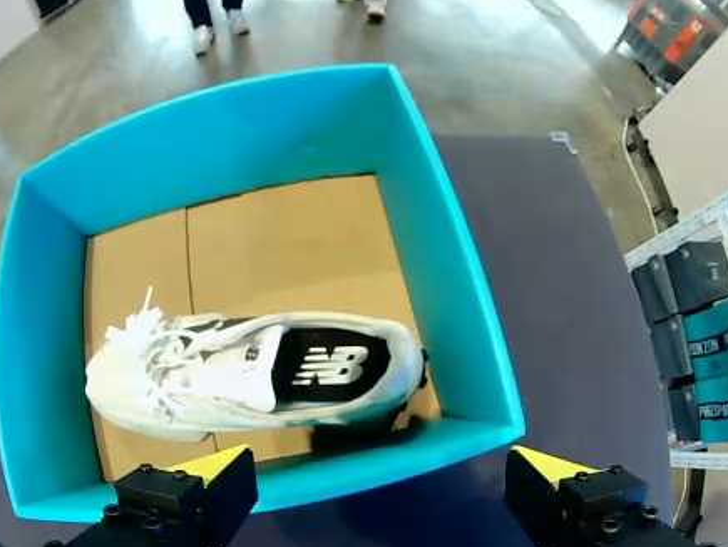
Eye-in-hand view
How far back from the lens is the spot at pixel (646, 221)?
Along the camera's viewing axis, the spot at pixel (646, 221) is 57.1 inches out.
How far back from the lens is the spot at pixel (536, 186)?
Along the camera's viewing axis, the spot at pixel (536, 186) is 16.2 inches out.
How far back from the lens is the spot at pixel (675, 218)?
Along the camera's viewing axis, the spot at pixel (675, 218) is 54.2 inches out.
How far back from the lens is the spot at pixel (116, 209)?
Along the camera's viewing axis, the spot at pixel (116, 209) is 12.3 inches out.
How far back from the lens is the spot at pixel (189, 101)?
Along the camera's viewing axis, the spot at pixel (189, 101) is 9.5 inches out.
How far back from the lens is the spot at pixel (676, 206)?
Along the camera's viewing axis, the spot at pixel (676, 206) is 53.7 inches out.
